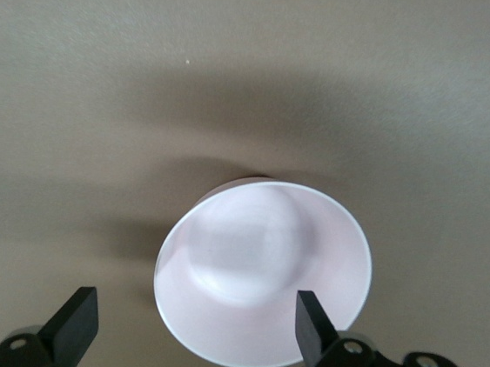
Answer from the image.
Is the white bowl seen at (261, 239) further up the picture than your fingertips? Yes.
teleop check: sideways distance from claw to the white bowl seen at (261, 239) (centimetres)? Just about 3.8 centimetres to the right.
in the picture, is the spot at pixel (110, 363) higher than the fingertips No.
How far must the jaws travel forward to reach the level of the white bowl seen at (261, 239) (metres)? Looks like 0.058 metres.
